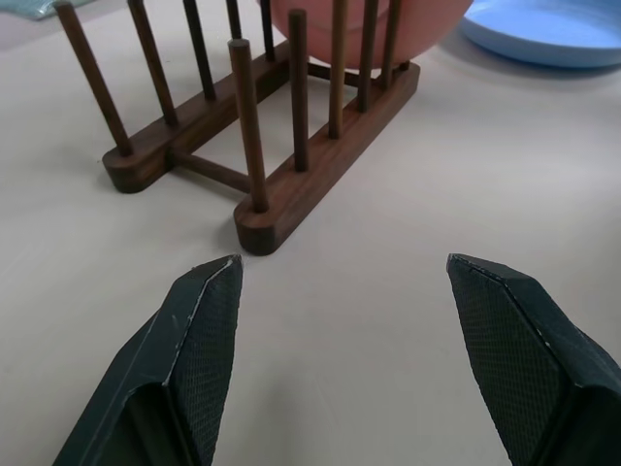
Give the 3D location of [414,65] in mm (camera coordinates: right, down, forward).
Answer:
(80, -131, 293)

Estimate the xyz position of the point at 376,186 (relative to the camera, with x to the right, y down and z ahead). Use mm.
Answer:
(40, -29, 230)

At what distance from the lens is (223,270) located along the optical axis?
9.1cm

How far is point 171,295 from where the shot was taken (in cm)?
7.5

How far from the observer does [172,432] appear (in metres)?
0.06

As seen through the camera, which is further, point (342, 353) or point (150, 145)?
point (150, 145)

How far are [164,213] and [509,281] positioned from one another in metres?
0.19

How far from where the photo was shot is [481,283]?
0.280 feet

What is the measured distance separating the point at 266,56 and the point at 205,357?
28.8 centimetres

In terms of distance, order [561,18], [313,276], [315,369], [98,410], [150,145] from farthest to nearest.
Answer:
[561,18]
[150,145]
[313,276]
[315,369]
[98,410]

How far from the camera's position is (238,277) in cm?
10.4

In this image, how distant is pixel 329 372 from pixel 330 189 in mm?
113

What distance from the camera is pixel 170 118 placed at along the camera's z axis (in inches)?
9.49

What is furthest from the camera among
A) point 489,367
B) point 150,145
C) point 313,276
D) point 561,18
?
point 561,18

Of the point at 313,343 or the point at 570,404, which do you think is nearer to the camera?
the point at 570,404

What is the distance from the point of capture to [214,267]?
91 mm

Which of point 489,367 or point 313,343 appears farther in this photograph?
point 313,343

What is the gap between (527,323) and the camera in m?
0.07

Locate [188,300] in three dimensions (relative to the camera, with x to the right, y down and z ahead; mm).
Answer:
(-23, 12, 73)

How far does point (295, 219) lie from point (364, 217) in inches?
1.55

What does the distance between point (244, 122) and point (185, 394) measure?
0.12m

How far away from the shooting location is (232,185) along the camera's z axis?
216 mm

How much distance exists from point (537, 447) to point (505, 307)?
0.02 metres
